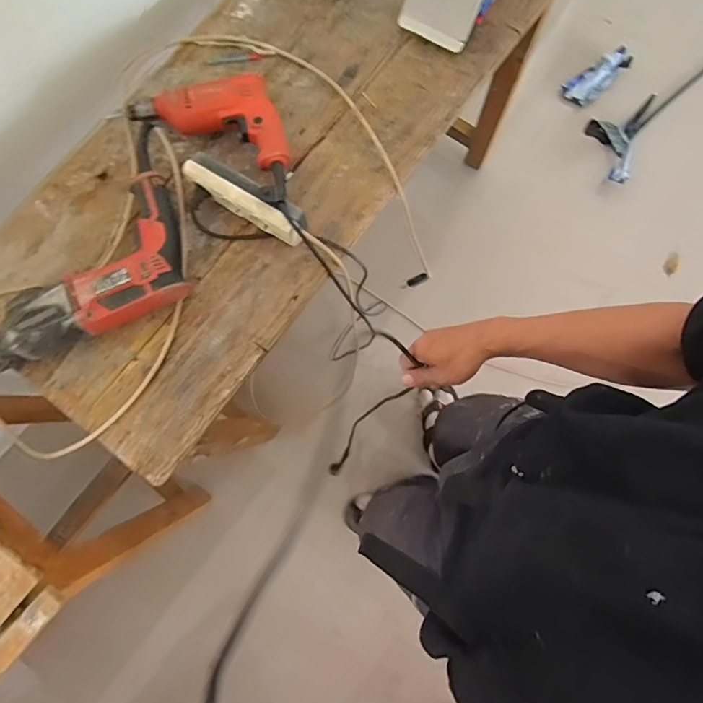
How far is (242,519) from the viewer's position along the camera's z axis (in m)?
1.42

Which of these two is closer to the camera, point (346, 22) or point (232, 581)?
point (346, 22)

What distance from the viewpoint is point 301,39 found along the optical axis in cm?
76.8

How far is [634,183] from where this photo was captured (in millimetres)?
1486

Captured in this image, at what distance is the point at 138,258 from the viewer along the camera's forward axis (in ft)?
2.19

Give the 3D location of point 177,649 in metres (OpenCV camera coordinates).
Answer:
(-0.461, 0.790, 1.370)

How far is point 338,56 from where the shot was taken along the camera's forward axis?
0.77 m

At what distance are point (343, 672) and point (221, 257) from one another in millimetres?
1167

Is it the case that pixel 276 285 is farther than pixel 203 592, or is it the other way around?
pixel 203 592

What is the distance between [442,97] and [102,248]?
1.904ft

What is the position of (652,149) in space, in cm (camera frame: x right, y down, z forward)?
(98.6, -66.5, 145.9)

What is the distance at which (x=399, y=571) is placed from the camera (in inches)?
25.44

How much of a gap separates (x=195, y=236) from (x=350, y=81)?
35.4 centimetres

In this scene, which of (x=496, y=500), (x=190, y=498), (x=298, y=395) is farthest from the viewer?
(x=298, y=395)

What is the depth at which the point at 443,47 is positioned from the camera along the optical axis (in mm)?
743

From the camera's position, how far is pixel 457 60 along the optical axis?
0.75m

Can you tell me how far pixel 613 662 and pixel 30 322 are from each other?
0.72 m

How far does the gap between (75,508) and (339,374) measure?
2.604 feet

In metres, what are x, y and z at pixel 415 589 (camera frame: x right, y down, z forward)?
(0.079, 0.287, 0.598)

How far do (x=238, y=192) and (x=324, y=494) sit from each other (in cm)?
107.0

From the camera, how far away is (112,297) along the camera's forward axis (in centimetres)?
66.6

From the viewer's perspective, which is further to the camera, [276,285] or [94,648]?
[94,648]

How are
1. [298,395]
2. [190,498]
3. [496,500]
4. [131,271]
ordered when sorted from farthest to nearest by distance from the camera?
[298,395] > [190,498] > [131,271] > [496,500]
